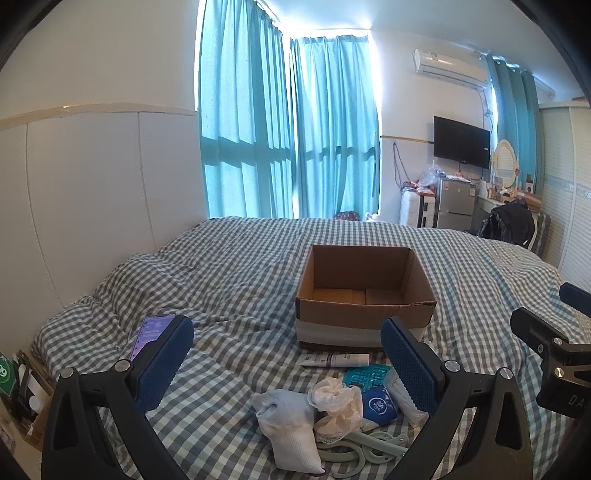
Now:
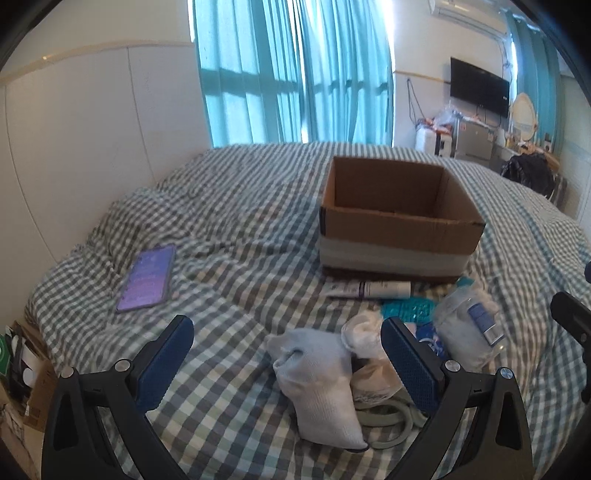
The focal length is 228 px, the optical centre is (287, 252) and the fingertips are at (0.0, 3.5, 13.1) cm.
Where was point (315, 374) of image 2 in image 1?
[285, 420]
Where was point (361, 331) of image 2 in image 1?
[321, 392]
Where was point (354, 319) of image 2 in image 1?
[318, 384]
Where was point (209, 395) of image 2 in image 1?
[209, 433]
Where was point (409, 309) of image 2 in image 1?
[368, 374]
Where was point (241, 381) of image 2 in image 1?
[232, 425]
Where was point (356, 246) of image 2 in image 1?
[324, 327]
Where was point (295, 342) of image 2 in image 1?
[272, 399]
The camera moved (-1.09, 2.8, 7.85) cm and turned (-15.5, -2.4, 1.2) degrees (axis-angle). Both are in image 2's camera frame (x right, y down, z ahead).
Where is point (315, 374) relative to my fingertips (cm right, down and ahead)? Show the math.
Match in image 1: (285, 420)
Lens distortion: too large to triangulate
Depth by eye ≈ 14.6 cm
Right of the camera ≈ 2.1 cm
Down from the camera ≈ 8.7 cm
Offset = (right, down, depth) − fingertips = (2.1, 8.7, 14.6) − (0.0, 3.5, 13.1) = (2.1, 5.2, 1.5) cm
Would the fingertips close on that exact spot? no
